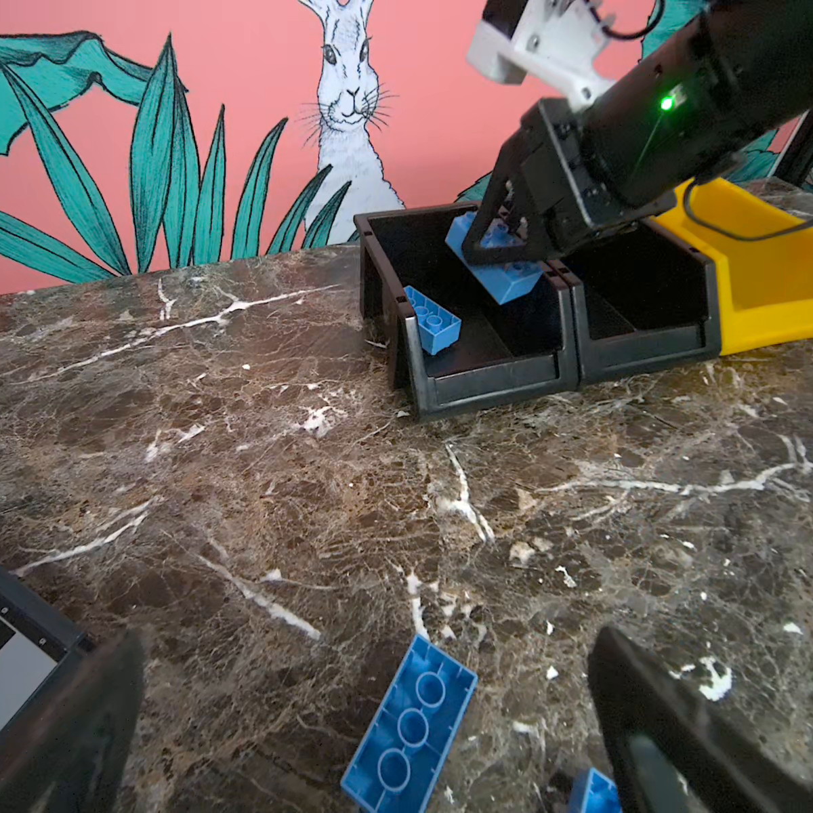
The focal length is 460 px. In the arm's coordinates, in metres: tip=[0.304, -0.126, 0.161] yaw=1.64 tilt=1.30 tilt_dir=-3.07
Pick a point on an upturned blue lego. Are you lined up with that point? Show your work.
Upturned blue lego: at (410, 725)
Spot straight below the gripper: (356, 787)
Offset right in the picture ≈ 0.023 m
Offset up in the picture ≈ 0.019 m
Picture right, in the arm's axes = (cos(yaw), sin(yaw)) = (cos(1.64), sin(1.64)) = (-0.069, 0.998)
Picture up, in the arm's axes = (-sin(yaw), cos(yaw)) = (-0.998, -0.069)
Move = offset right × picture right + offset up × picture up = 0.023 × (-0.069, 0.998) + 0.019 × (-0.998, -0.069) = (-0.021, 0.022) m
Target = tip + move = (0.304, -0.126) + (-0.021, 0.022) = (0.283, -0.104) m
Distance to move = √((-0.021)² + 0.022²) = 0.030 m
Lined up (within 0.02 m)? 0.030 ≥ 0.02, so no
